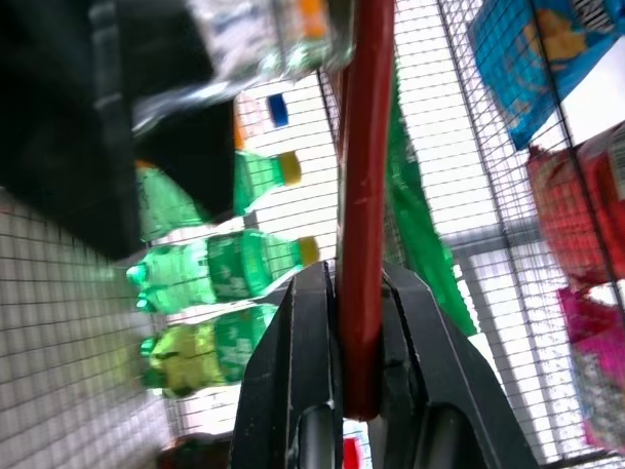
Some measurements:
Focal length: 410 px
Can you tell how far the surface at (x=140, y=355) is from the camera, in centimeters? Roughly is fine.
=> 31cm
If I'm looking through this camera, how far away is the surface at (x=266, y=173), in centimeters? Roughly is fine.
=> 33cm
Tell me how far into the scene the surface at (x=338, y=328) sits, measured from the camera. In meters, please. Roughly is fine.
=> 0.07m
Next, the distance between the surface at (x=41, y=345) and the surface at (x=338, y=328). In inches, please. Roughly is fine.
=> 8in
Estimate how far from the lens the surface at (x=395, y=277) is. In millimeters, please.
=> 82mm
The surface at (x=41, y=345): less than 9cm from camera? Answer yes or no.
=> no
